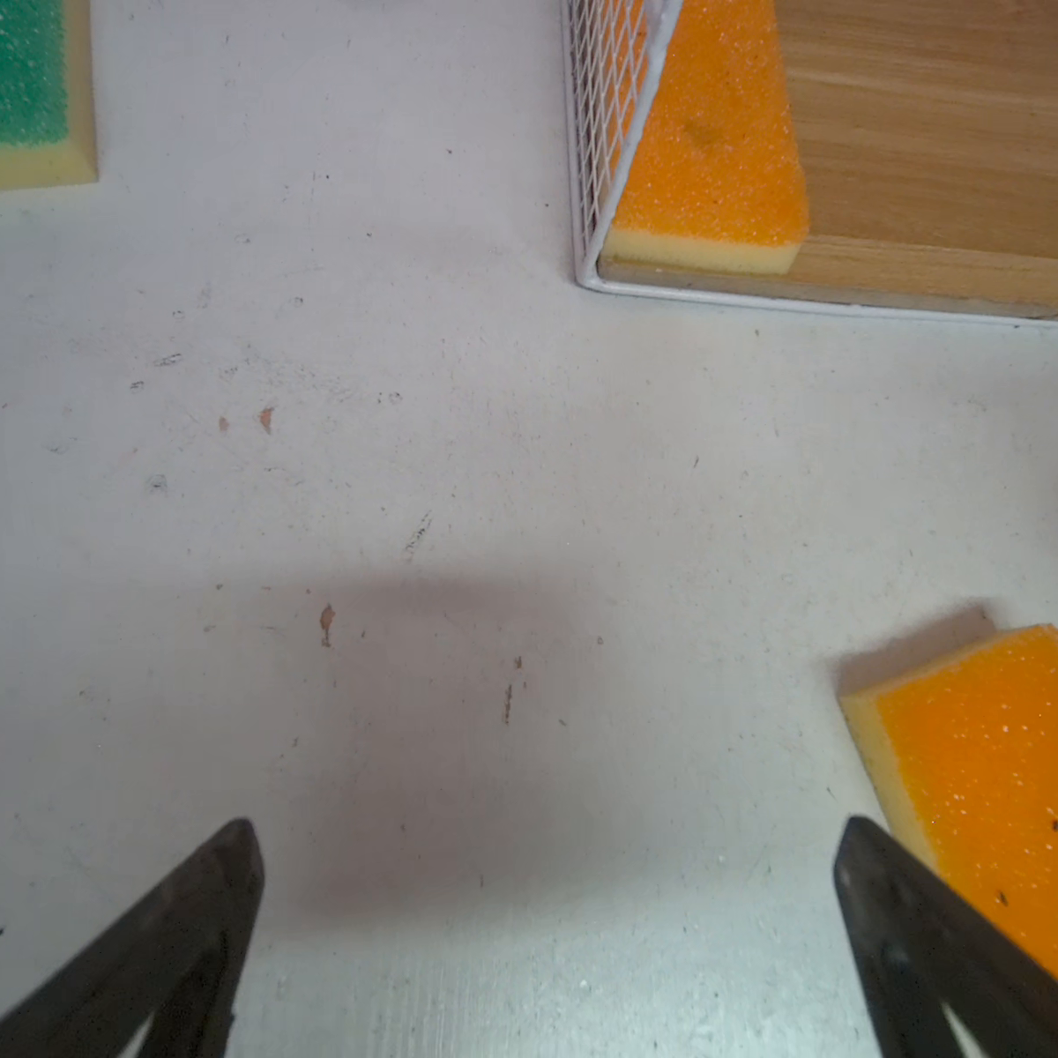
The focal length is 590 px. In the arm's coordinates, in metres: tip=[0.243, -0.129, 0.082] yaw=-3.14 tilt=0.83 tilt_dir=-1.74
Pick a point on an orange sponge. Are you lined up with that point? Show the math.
Orange sponge: pixel (714, 192)
Going straight down, the gripper lands at: (491, 814)
Gap right in the image ≈ 0.065 m
Gap up in the image ≈ 0.177 m
Image right, in the arm's axes = (cos(yaw), sin(yaw)) = (cos(-3.14), sin(-3.14)) = (-1.000, -0.002)
Image up, in the arm's axes = (-sin(yaw), cos(yaw)) = (0.002, -1.000)
Move = gap right * image right + gap up * image up = 0.065 * (-1.000, -0.002) + 0.177 * (0.002, -1.000) = (-0.065, -0.177) m
Target = tip + move = (0.243, -0.129) + (-0.065, -0.177) = (0.178, -0.306) m
Length of the move = sqrt((-0.065)^2 + (-0.177)^2) = 0.189 m
Lined up (within 0.02 m)? 0.189 >= 0.02, so no
